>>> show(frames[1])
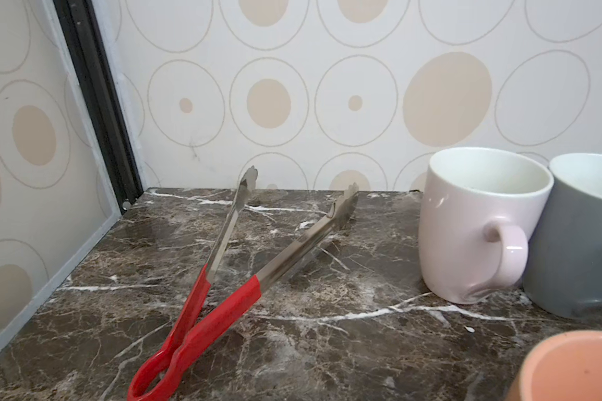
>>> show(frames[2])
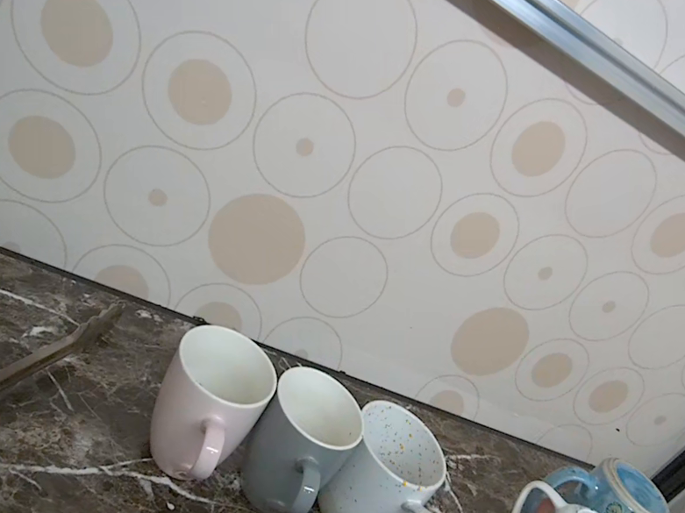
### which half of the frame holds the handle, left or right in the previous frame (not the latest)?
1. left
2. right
2

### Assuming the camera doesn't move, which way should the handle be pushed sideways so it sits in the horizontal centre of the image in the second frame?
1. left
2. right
1

